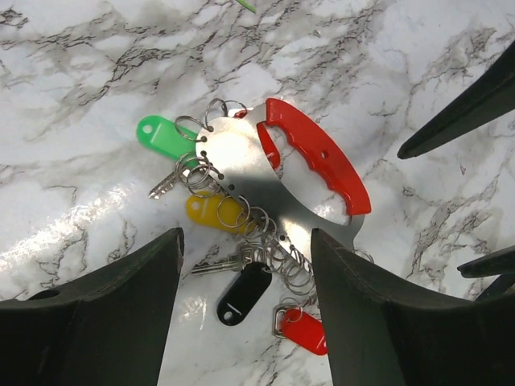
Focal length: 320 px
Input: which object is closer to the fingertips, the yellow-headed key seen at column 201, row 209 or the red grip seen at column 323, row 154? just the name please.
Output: The yellow-headed key
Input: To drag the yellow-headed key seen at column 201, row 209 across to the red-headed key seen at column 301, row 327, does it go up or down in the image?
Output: Down
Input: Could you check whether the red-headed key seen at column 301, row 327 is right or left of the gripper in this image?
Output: Right
